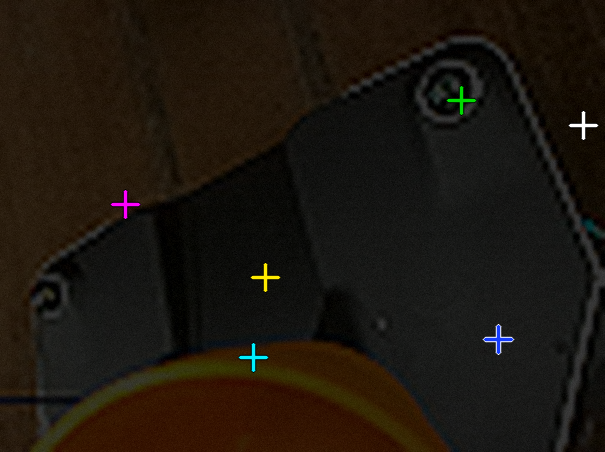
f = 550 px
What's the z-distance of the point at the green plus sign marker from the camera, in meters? 0.455 m
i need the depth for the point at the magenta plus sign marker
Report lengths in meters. 1.045 m
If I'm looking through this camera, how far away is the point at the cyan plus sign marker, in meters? 0.119 m
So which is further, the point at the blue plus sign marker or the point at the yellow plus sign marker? the point at the yellow plus sign marker
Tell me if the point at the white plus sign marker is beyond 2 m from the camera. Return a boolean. false
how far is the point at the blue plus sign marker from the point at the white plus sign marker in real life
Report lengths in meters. 0.391 m
